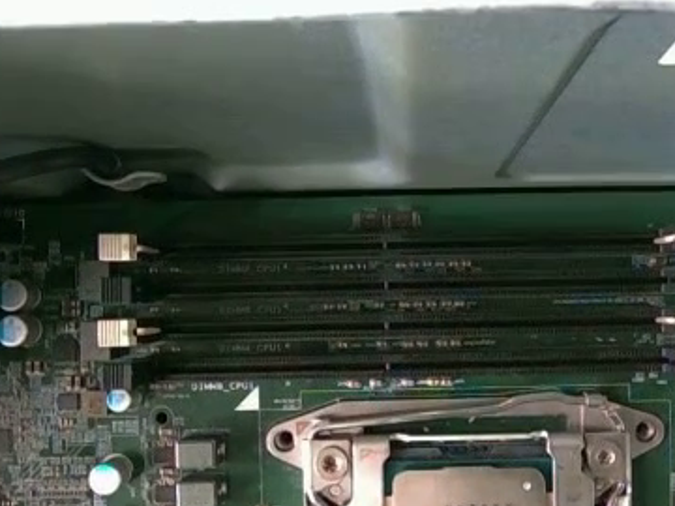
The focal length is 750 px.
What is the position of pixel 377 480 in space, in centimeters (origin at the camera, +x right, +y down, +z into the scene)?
(1.0, 5.7, 18.3)

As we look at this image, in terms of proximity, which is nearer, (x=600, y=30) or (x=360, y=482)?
(x=600, y=30)

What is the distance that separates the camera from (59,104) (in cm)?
13.3

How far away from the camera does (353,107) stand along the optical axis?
129mm

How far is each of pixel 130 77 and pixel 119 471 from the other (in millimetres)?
111

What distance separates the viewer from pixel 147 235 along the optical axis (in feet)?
0.656

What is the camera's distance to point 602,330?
0.184 metres

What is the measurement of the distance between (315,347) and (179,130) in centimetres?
6.8

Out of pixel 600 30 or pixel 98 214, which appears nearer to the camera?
pixel 600 30

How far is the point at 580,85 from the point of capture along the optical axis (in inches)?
4.10

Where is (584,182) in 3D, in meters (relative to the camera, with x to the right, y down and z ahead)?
(0.063, -0.018, 0.187)

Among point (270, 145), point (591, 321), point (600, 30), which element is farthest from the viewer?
point (591, 321)

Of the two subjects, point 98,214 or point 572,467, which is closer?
point 572,467

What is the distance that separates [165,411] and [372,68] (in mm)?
123

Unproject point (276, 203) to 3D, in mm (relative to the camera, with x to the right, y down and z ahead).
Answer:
(-15, -13, 197)

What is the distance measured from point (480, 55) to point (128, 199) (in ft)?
0.424

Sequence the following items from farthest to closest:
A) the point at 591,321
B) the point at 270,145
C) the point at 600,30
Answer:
the point at 591,321, the point at 270,145, the point at 600,30

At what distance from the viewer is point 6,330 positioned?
19.4 cm

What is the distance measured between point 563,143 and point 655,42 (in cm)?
5.8

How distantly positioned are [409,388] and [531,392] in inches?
1.23

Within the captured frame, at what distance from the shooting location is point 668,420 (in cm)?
18.4

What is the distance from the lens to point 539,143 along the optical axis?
0.143 m

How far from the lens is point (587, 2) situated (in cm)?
4.5
